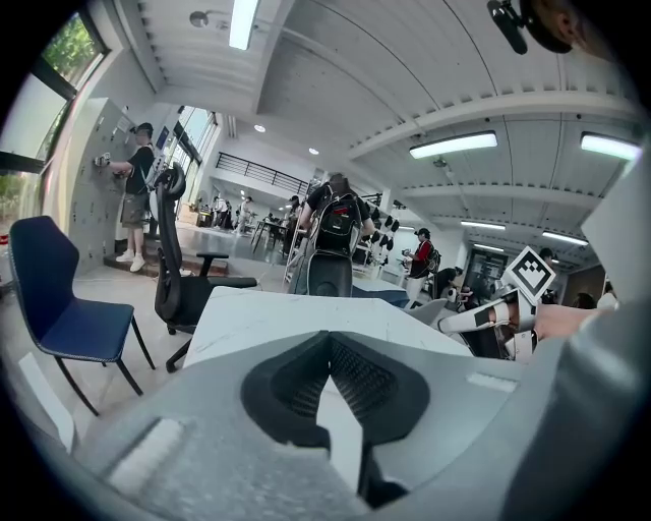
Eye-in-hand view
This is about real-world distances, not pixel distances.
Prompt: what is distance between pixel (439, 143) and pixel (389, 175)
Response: 1.99 metres

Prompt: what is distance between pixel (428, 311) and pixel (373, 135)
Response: 2.78 metres

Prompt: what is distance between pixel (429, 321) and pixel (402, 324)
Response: 0.78 metres

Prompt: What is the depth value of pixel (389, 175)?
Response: 3.34 metres

